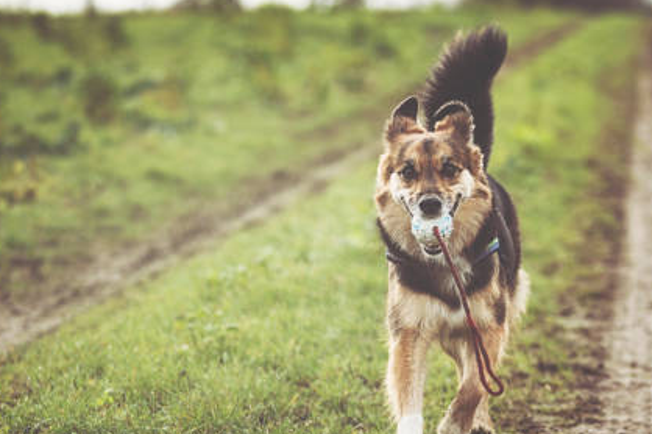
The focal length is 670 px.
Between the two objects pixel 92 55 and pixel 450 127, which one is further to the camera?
pixel 92 55

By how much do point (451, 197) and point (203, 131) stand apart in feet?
31.2

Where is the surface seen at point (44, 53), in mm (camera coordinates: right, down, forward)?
(-6616, -3852, 16258)

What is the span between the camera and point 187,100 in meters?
14.0

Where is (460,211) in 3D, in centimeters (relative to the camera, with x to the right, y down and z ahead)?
(74, -3, 359)

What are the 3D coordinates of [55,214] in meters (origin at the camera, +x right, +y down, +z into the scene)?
(-3.34, -0.03, 8.55)

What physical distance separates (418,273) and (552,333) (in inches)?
97.2

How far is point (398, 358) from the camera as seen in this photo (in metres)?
3.60

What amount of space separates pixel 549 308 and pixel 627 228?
274 centimetres

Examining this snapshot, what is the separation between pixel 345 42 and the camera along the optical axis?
19.5 meters

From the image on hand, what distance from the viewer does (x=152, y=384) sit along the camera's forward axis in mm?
4279

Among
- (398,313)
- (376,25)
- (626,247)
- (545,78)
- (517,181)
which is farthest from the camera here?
(376,25)

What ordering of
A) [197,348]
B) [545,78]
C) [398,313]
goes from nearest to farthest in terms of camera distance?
1. [398,313]
2. [197,348]
3. [545,78]

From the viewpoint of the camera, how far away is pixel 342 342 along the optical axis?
4945mm

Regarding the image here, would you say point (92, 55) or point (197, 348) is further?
point (92, 55)

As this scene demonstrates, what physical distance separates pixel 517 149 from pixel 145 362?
24.0 ft

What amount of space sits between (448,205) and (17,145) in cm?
871

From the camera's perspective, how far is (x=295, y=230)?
24.7 feet

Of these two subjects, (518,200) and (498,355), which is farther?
(518,200)

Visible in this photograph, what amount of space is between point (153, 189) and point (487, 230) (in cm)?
694

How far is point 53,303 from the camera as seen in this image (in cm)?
646

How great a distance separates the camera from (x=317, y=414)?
4083mm

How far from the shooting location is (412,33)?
839 inches
